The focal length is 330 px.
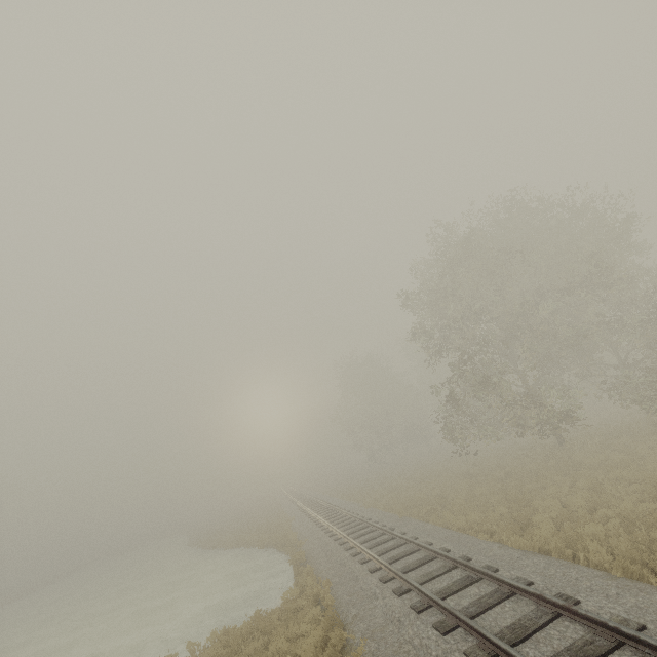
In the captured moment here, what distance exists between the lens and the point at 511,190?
2373 cm

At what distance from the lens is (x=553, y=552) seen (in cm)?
917

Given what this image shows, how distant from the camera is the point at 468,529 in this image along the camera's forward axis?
13.5m

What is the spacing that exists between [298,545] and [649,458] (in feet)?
57.8

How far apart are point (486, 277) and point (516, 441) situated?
17710mm

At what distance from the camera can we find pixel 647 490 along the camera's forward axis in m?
10.5

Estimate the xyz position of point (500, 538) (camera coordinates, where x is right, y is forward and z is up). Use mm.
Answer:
(6044, 11547, -7379)

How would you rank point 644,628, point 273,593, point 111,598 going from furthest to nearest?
1. point 111,598
2. point 273,593
3. point 644,628

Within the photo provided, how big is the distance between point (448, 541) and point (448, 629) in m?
5.82

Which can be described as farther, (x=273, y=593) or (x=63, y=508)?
(x=63, y=508)

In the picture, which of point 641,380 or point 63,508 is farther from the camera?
point 63,508

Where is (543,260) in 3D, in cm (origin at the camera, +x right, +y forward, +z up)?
(1416, 2162, 449)

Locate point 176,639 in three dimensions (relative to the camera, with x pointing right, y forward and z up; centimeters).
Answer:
(-645, 1390, -1314)

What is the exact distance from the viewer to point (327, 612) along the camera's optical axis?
915cm

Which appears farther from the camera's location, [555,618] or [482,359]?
[482,359]

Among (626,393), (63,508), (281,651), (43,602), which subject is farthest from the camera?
(63,508)

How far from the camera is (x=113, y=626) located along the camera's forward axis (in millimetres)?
19281
